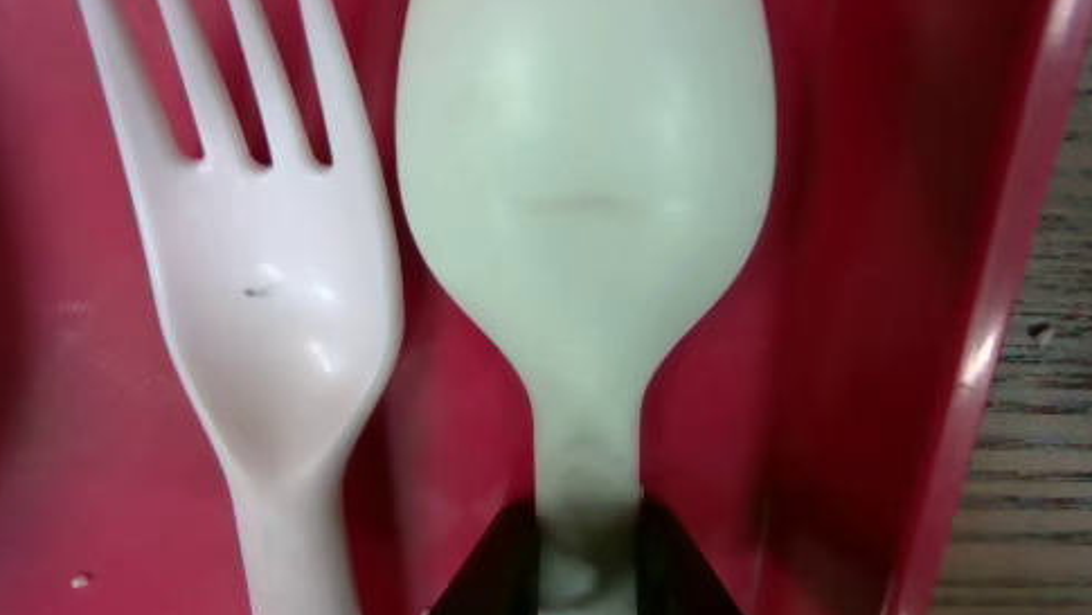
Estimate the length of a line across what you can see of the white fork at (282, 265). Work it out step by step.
Actual size ≈ 2.5 cm
Opposite edges: (155, 299), (393, 236)
Apparent size = sqrt((393 - 155)^2 + (299 - 236)^2) = 246 px
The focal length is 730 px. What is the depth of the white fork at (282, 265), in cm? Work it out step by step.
Depth = focal length * actual size / apparent size = 730 * 2.5 / 246 = 7.4 cm
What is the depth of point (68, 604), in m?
0.105
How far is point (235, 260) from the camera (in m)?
0.072
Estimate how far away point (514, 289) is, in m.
0.073
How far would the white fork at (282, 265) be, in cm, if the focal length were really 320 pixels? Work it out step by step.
Depth = focal length * actual size / apparent size = 320 * 2.5 / 246 = 3.3 cm
